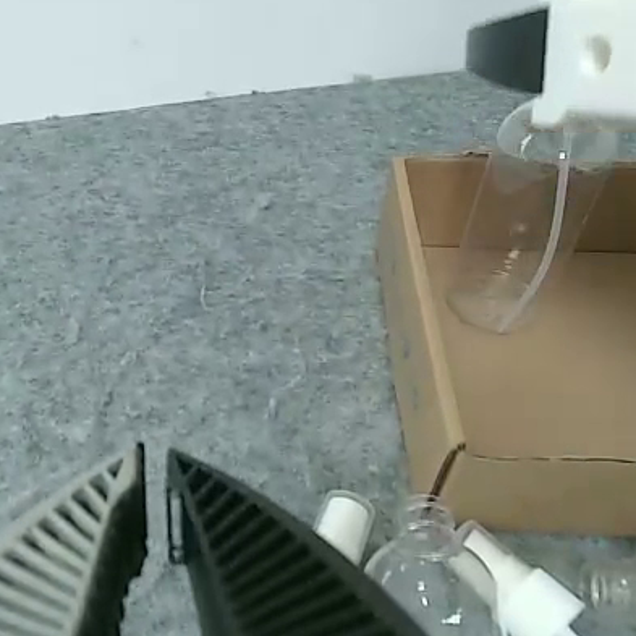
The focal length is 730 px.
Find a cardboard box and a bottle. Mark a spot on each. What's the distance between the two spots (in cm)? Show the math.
Cardboard box: at (591, 421), depth ~ 26.8 cm
Bottle: at (544, 177), depth ~ 25.3 cm
Difference in the image plane ~ 8.9 cm
Depth difference = 26.8 - 25.3 = 1.5 cm
Distance = sqrt(difference in the image plane**2 + depth difference**2) = sqrt(8.9**2 + 1.5**2) = 9.0 cm
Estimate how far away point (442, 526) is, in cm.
23.4
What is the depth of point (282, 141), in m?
0.384
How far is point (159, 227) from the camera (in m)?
0.337
